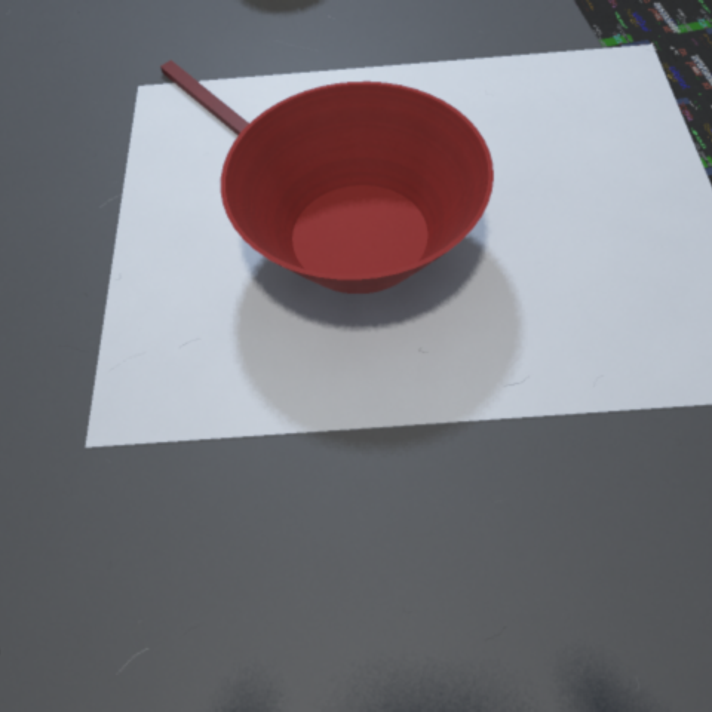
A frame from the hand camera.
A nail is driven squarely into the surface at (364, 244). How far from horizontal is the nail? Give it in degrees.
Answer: 90°
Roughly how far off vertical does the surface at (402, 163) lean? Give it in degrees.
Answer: 31°
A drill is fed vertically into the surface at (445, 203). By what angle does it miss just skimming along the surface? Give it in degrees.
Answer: 31°
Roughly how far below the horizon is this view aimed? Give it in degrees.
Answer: 58°
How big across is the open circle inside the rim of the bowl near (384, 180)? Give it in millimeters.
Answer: 124 mm
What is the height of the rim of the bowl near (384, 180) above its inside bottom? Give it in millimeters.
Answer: 46 mm
